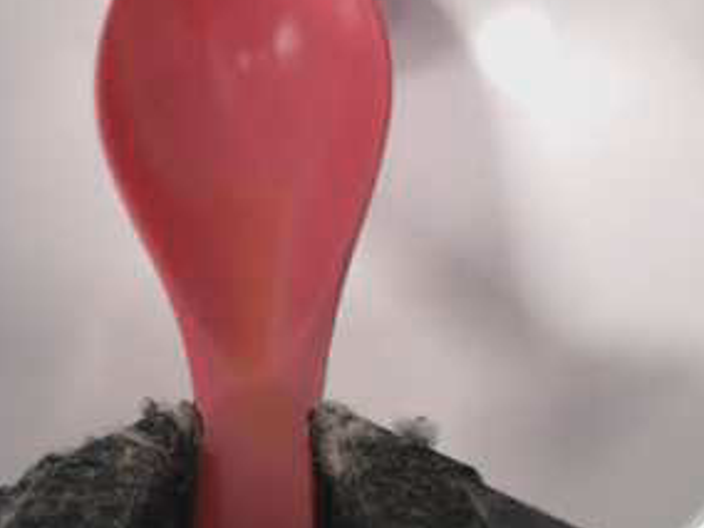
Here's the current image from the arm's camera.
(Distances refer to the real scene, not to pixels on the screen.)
Report the point-to-point distance between the spot at pixel (571, 80) and the spot at pixel (504, 239). A rough figure will do. Answer in a sentence.
Answer:
The spot at pixel (504, 239) lies at a distance from the spot at pixel (571, 80) of about 2 cm.
How much distance separates the camera from the spot at pixel (452, 360)? A rough figure will do. Answer in a sentence.
Answer:
From the lens, the spot at pixel (452, 360) is about 22 cm away.
Let me know the depth of the spot at pixel (45, 249). A rough figure will do. Answer in a sentence.
Answer:
Looking through the camera, the spot at pixel (45, 249) is about 22 cm away.
How far off is the spot at pixel (467, 117) from whoever took this picture? A rough figure will do. Tell me briefly.
Answer:
The depth of the spot at pixel (467, 117) is 23 cm.
What's the camera's distance to the spot at pixel (541, 8)? A rough figure will do. Answer in a sentence.
Answer:
From where the picture was taken, the spot at pixel (541, 8) is about 22 cm away.
What's the depth to the spot at pixel (571, 80)? A rough figure will do. Answer in a sentence.
Answer:
Relative to the camera, the spot at pixel (571, 80) sits at a depth of 22 cm.
Using depth, how far is the spot at pixel (45, 249) from the spot at pixel (467, 117)? A rough figure will do. Answer in a sentence.
Answer:
distance from the spot at pixel (45, 249) to the spot at pixel (467, 117) is roughly 6 cm
